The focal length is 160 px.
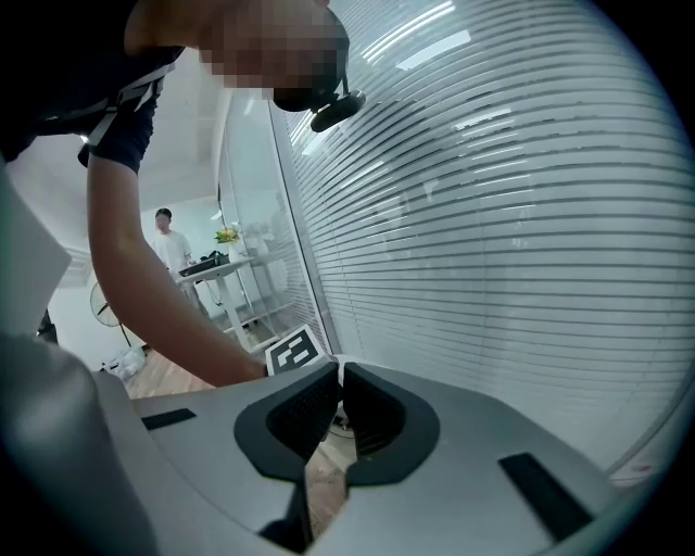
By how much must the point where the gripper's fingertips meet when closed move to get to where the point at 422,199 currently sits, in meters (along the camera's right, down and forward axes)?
(0.138, -0.189, 0.152)

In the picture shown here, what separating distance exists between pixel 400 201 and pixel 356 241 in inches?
5.86

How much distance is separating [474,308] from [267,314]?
1444 mm

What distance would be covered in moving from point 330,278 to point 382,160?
37.1 centimetres

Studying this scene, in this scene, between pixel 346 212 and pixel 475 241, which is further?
pixel 346 212

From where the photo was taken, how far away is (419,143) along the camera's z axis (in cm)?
22.0

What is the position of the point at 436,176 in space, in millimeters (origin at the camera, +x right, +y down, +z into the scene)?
(145, -166, 227)

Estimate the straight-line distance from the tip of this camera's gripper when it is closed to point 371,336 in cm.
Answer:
40.5

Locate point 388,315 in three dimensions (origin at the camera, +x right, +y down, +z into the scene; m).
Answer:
(0.103, 0.099, 0.409)

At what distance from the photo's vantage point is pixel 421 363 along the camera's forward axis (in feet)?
1.238

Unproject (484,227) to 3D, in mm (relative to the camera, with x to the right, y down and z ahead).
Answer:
(211, -76, 205)

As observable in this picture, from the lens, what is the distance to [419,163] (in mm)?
237

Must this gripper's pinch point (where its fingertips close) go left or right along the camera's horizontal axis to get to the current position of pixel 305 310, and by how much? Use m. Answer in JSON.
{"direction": "left", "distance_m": 0.181}

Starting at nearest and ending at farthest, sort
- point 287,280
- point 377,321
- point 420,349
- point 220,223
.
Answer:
1. point 420,349
2. point 377,321
3. point 287,280
4. point 220,223

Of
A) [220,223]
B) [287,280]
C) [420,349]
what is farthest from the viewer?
[220,223]

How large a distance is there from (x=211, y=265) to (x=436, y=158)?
137.9cm

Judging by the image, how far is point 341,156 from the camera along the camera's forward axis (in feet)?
1.112

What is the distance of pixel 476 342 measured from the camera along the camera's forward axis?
265mm

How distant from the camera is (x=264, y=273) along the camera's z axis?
102.1cm

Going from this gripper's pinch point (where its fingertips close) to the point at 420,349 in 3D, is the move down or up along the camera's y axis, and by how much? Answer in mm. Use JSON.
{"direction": "down", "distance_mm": 125}

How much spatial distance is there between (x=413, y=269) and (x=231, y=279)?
242.0cm

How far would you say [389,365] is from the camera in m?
0.472

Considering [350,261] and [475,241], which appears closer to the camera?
[475,241]

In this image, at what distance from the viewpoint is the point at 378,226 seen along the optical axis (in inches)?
13.57

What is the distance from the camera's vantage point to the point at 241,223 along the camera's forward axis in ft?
3.694

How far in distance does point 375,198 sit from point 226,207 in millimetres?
1912

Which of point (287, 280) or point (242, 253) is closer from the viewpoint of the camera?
point (287, 280)
